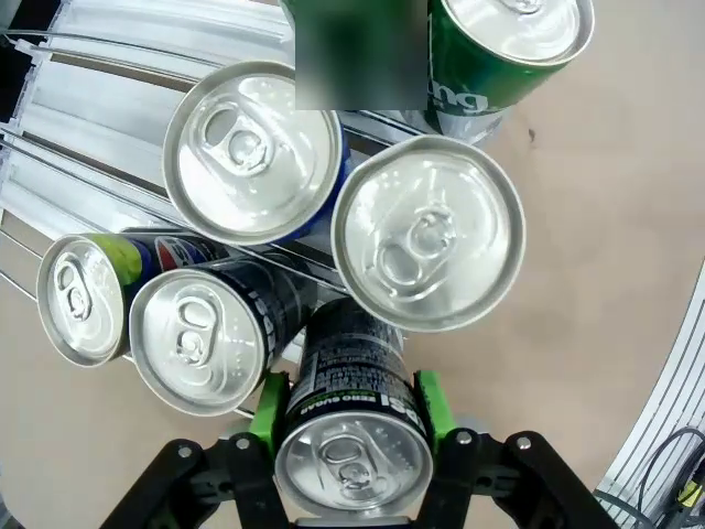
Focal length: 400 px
Tell me the distance from the camera to the surface at (202, 68). (in inches) Number only.
Answer:
9.1
How far off is the surface at (305, 251) from whoever took this picture in inches? Number only.
Answer:
9.4
Estimate how far from the lens the black can at (350, 442) is. (in inches) Number only.
Answer:
4.3
Depth reading at the surface at (246, 320) in inches? Number only.
Answer:
4.9
Verify: the surface at (501, 139) has smaller depth from the camera than the surface at (205, 141). True or false?
Answer:
False
Depth reading at the surface at (444, 200) in inches? Number only.
Answer:
4.0
